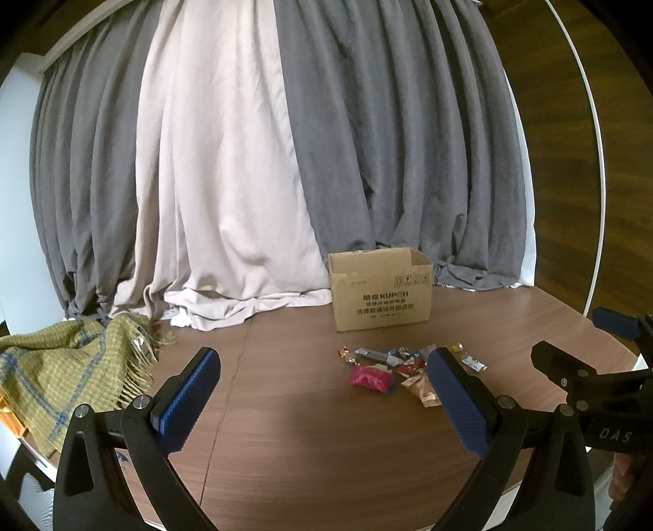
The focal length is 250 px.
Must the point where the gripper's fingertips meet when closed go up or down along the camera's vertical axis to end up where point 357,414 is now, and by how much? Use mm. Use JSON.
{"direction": "down", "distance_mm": 182}

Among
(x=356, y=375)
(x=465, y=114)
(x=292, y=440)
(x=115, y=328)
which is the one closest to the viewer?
(x=292, y=440)

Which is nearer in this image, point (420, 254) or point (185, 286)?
point (420, 254)

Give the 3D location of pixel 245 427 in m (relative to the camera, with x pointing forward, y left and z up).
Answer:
(0.338, 0.126, -0.242)

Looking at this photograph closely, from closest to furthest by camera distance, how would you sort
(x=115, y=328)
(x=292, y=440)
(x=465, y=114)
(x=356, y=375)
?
(x=292, y=440) → (x=356, y=375) → (x=115, y=328) → (x=465, y=114)

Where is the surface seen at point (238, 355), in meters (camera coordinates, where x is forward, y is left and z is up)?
(0.525, 0.190, -0.177)

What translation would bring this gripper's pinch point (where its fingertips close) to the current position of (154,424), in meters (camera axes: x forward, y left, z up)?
(-0.075, 0.053, -0.011)

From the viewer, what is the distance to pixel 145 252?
568 millimetres

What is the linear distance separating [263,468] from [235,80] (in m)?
0.787

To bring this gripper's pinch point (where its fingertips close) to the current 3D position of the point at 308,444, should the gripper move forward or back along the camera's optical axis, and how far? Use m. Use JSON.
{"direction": "forward", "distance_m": 0.175}

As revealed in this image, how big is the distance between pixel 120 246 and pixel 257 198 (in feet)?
1.470

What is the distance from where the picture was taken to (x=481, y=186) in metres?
0.555

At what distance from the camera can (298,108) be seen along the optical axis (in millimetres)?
544

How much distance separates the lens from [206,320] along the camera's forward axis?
65.7cm

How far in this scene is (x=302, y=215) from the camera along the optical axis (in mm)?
632

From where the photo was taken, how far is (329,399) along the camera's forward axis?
1.271ft

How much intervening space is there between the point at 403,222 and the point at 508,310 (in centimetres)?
38.4

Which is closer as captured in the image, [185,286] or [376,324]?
[376,324]

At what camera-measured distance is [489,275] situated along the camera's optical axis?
68.6 centimetres

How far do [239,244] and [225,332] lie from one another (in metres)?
0.237

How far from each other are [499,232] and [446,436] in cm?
61.8

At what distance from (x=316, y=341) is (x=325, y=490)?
34.9cm

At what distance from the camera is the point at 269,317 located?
681 mm

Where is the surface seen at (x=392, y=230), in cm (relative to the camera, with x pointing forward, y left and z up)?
(67.2, -19.2, 12.9)

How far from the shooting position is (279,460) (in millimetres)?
279

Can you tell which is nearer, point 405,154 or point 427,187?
point 405,154

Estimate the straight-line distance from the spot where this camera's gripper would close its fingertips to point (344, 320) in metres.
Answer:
0.443
